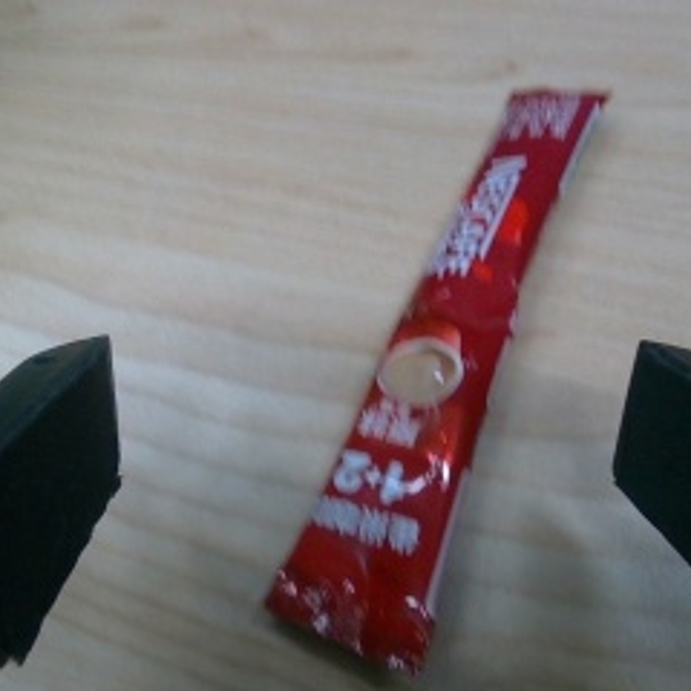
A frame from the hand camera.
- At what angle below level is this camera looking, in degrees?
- around 57°
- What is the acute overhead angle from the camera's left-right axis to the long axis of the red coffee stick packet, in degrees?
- around 67°
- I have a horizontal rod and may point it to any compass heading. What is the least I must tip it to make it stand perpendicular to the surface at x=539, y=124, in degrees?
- around 79°
